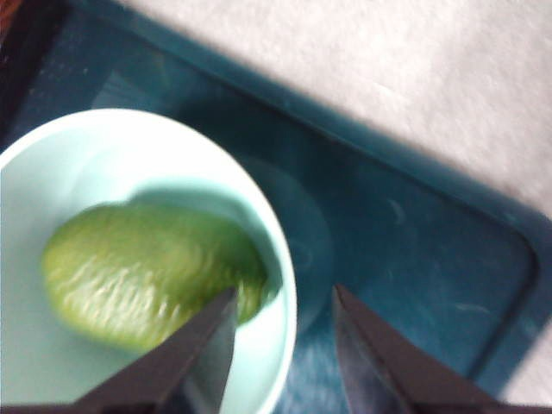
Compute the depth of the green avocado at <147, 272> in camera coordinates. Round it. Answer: Maybe 5 inches.
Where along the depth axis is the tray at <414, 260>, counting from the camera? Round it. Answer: Depth: 6 inches.
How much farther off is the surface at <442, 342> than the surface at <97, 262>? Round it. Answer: Something like 1 inch.
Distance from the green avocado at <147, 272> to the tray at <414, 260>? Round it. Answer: ~4 inches
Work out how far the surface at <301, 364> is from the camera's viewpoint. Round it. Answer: Approximately 7 inches.
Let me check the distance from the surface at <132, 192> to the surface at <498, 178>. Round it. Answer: Estimated: 6 inches.
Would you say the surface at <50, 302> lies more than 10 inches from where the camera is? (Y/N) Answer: N
